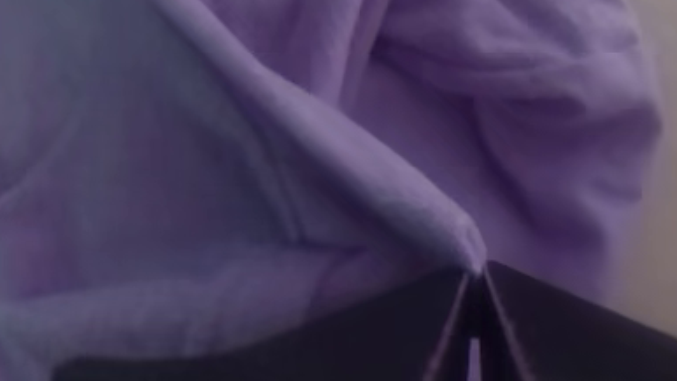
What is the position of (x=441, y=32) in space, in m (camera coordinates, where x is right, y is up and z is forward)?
(0.025, 0.040, 0.147)

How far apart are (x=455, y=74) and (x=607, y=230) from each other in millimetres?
58

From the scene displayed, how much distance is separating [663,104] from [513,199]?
62 mm

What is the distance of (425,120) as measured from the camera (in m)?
0.159

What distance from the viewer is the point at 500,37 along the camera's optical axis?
0.143 meters

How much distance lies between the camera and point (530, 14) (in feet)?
0.471

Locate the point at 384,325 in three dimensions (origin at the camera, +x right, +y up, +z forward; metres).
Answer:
(0.005, -0.016, 0.072)

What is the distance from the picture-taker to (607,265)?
14.9 cm

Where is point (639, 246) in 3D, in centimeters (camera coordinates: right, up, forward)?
(8.9, -1.9, 16.4)

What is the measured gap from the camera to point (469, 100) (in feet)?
0.506

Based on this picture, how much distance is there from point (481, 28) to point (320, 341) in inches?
4.07

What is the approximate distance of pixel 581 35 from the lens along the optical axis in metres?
0.141

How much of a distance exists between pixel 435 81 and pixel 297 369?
11.1cm

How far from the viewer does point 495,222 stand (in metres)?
0.156

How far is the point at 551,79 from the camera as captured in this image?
139 millimetres

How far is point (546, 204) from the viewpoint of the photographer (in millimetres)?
150

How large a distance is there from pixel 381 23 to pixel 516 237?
0.218 ft
